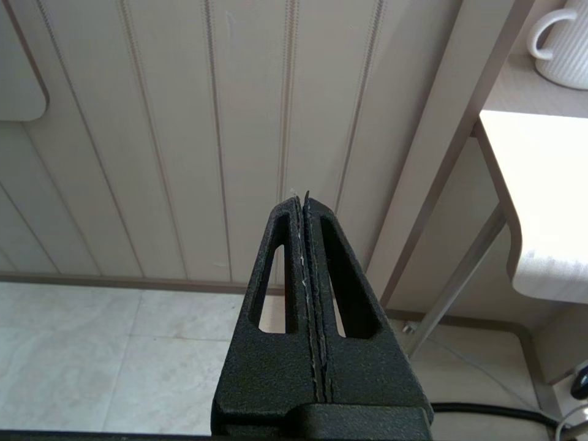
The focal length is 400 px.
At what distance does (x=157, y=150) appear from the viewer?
2.418 feet

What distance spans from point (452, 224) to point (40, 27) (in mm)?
799

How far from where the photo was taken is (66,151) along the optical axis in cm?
73.3

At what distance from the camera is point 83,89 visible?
0.64 meters

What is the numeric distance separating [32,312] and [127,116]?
2.190 ft

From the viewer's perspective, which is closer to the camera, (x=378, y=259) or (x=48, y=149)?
(x=48, y=149)

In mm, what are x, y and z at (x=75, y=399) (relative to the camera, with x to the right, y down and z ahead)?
(-507, 414, 887)

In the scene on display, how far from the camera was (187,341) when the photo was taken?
0.99m

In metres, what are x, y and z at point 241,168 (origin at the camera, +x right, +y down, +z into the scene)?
(-0.106, -0.100, 0.778)

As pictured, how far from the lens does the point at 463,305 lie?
1.08 metres

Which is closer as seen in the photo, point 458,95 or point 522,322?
point 458,95

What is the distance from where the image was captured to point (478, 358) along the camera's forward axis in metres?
1.05

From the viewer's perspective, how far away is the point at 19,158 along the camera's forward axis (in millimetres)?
744

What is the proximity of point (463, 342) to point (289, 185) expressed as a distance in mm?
652

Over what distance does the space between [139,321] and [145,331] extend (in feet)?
0.12

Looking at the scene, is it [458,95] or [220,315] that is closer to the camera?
[458,95]

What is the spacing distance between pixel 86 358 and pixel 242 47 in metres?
0.81

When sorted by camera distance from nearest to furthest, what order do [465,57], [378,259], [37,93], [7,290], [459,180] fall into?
[465,57], [37,93], [459,180], [378,259], [7,290]

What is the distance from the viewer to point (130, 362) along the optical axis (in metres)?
0.94

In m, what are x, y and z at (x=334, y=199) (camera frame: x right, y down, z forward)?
(0.080, -0.043, 0.849)

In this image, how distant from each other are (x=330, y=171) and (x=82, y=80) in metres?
0.46

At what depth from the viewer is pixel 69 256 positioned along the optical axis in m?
0.98

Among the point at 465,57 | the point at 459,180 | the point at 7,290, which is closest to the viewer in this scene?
the point at 465,57
